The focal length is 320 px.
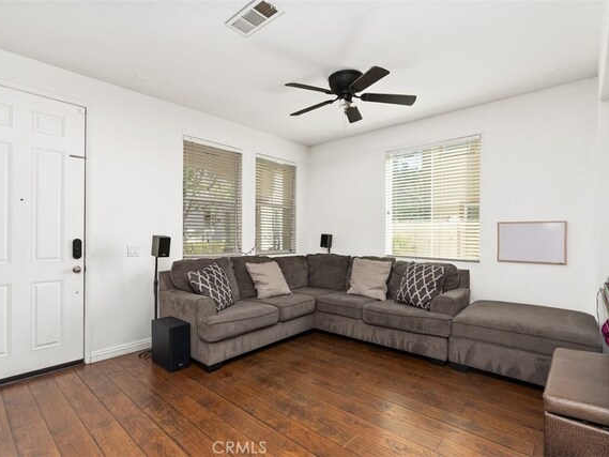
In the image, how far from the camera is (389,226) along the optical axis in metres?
4.57

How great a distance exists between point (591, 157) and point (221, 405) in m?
4.01

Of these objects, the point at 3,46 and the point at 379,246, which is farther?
the point at 379,246

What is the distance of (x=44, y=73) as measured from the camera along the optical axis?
2.77m

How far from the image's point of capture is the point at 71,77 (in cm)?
292

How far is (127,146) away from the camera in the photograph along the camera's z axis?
3.29 meters

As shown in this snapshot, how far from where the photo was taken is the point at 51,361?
110 inches

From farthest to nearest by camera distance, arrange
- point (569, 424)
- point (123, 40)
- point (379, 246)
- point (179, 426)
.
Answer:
point (379, 246)
point (123, 40)
point (179, 426)
point (569, 424)

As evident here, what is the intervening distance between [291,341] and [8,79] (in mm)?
3672

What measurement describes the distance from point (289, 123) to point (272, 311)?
256 centimetres

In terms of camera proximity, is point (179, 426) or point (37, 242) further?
point (37, 242)

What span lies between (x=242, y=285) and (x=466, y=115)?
3.41 m

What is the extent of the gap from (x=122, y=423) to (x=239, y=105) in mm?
3251

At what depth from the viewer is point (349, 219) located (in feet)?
16.3

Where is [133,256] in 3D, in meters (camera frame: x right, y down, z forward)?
(-1.84, 0.30, 3.32)

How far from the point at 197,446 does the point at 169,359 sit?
111 centimetres

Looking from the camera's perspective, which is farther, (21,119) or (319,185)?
(319,185)

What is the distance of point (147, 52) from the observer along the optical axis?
2.62m

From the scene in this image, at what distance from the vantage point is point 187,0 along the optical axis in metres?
2.03

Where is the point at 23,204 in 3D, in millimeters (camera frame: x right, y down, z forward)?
(-2432, -203, 2648)

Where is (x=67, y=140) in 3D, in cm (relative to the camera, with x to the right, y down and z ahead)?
(-223, -83, 290)

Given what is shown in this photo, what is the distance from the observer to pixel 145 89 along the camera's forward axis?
329cm

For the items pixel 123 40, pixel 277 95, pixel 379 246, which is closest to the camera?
pixel 123 40
